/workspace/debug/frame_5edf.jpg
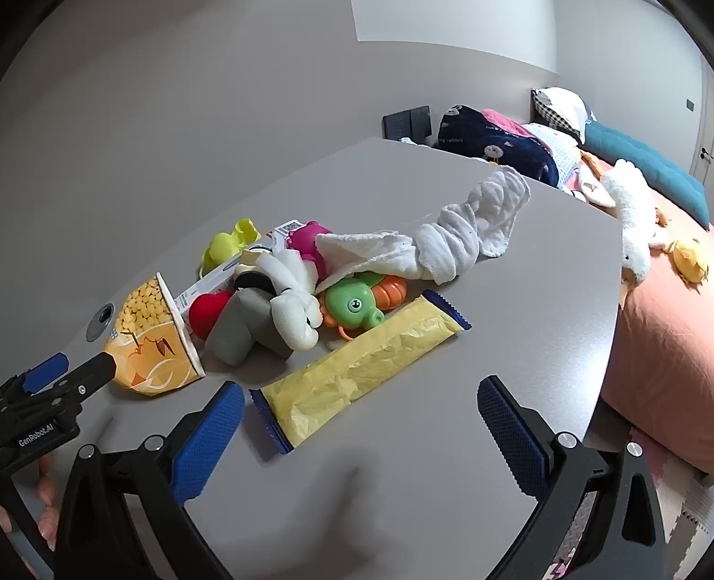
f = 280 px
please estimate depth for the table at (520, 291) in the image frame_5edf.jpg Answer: Roughly 21.6 cm
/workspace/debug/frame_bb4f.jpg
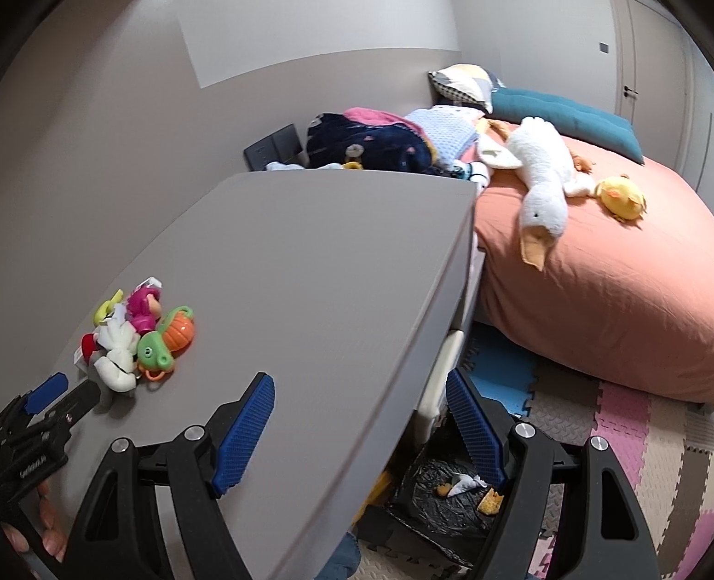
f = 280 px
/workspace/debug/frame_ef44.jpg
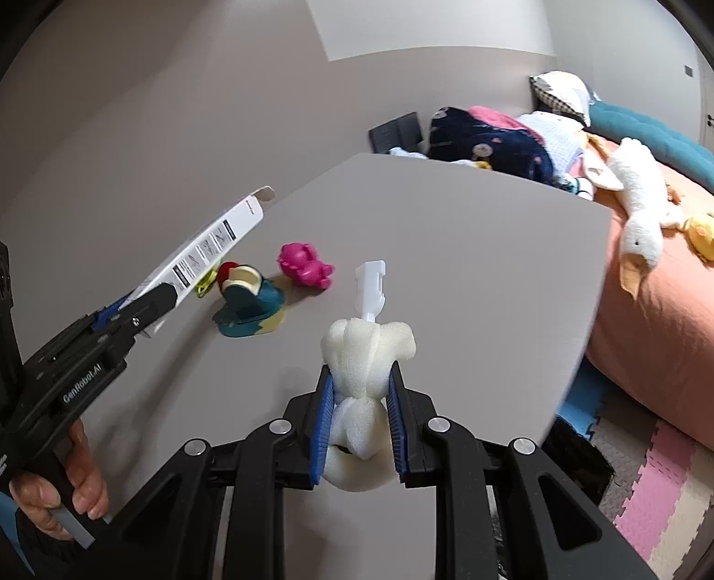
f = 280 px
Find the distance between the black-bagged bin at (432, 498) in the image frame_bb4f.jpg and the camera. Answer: Roughly 63.2 cm
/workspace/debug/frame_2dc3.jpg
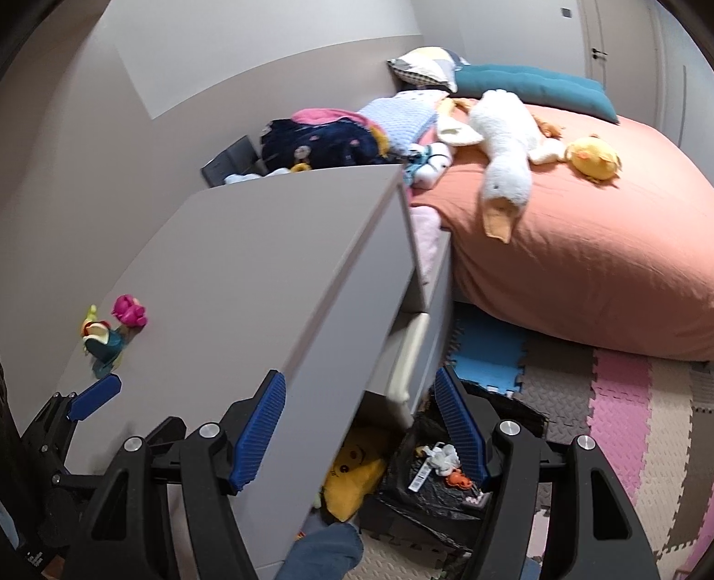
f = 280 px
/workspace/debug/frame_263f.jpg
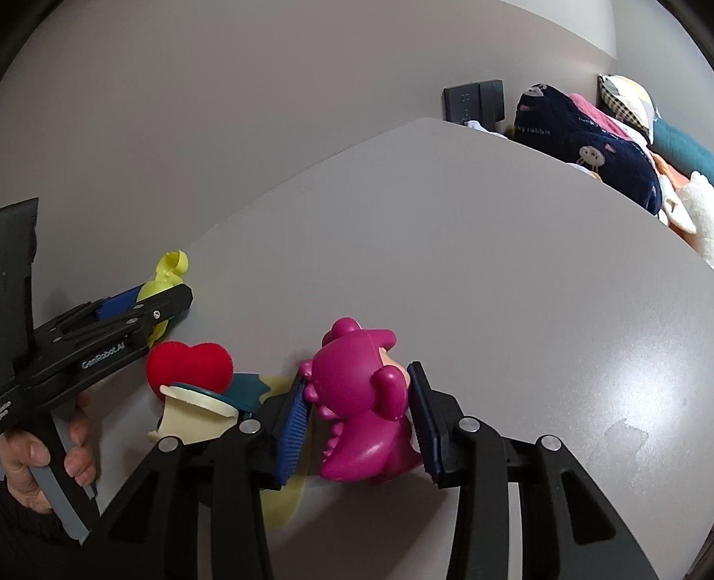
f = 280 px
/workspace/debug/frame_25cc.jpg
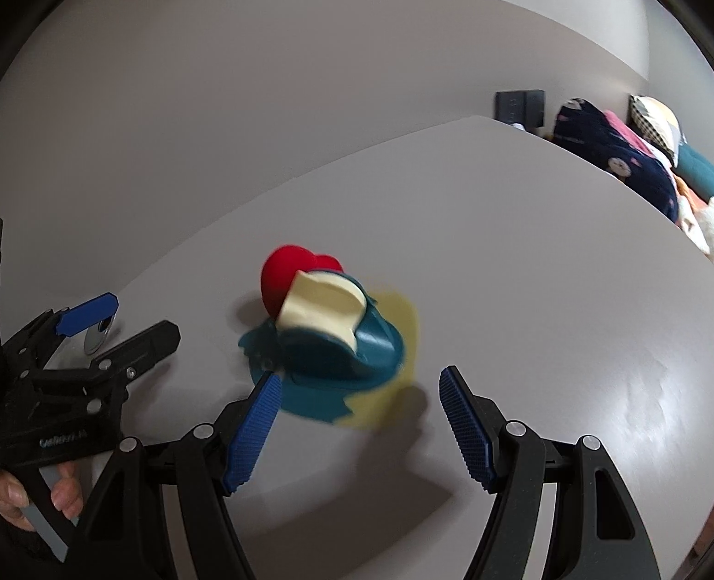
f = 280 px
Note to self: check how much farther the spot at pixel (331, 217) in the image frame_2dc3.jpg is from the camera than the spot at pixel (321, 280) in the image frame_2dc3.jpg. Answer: Roughly 5.9 cm
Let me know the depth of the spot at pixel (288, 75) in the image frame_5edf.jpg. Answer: Roughly 34.7 cm
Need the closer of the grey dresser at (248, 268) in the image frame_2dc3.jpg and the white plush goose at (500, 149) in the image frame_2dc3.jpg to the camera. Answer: The grey dresser
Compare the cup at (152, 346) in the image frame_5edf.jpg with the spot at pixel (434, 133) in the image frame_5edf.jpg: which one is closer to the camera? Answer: The cup at (152, 346) in the image frame_5edf.jpg
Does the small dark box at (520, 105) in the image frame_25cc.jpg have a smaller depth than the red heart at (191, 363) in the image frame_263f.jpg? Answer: No
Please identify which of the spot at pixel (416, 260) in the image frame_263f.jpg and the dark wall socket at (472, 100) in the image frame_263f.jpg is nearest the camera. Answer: The spot at pixel (416, 260) in the image frame_263f.jpg
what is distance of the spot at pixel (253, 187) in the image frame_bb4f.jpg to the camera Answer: Roughly 45.9 cm
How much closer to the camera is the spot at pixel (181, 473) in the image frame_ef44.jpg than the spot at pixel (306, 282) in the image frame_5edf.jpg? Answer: 13.9 cm
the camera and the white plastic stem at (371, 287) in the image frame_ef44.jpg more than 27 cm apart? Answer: No
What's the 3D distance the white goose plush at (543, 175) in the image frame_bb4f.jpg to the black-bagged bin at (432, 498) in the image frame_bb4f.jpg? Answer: Roughly 102.0 cm
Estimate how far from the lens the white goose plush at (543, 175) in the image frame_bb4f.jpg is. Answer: Roughly 67.9 cm
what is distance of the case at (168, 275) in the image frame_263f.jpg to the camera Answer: Roughly 18.1 cm
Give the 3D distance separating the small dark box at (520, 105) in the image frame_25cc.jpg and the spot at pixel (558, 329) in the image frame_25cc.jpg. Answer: Roughly 47.0 cm
